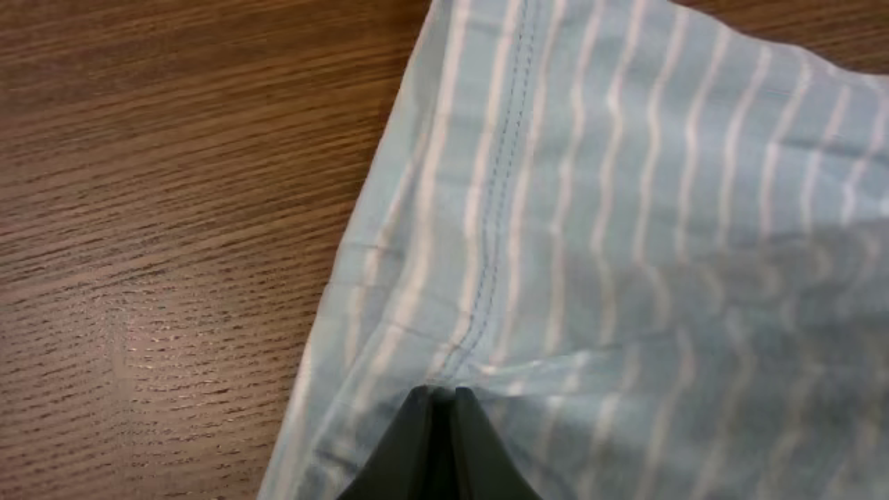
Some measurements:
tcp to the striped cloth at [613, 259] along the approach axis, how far Around 2.4 cm forward.
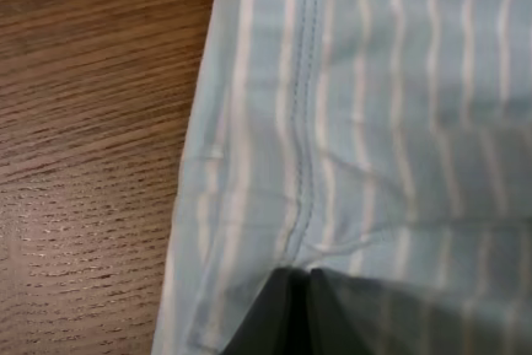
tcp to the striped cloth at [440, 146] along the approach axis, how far Around 2.6 cm forward.
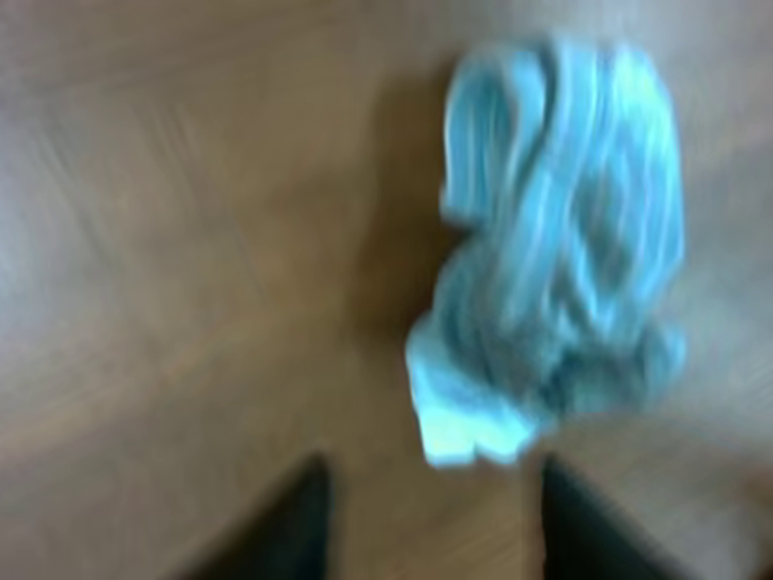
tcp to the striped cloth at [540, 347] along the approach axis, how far Around 10.9 cm forward.
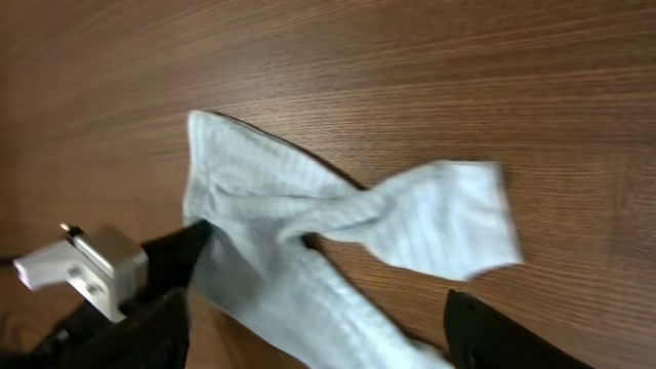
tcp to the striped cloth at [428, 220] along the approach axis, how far Around 12.5 cm forward.
